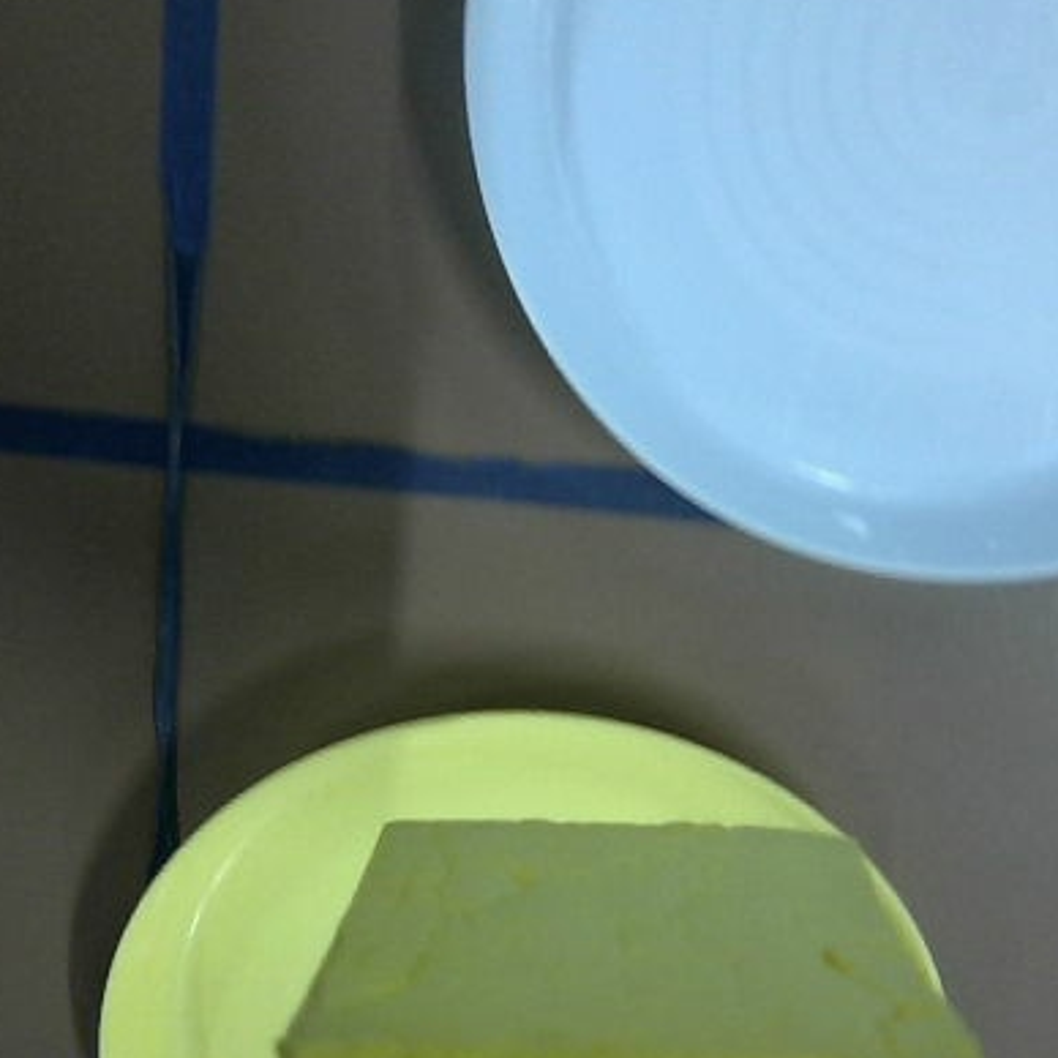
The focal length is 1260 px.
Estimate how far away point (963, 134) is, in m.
0.23
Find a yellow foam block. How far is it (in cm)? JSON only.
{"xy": [598, 1034], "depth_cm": 11.4}
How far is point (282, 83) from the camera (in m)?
0.24
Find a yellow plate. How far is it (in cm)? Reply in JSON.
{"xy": [227, 933], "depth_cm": 28.6}
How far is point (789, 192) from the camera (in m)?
0.24
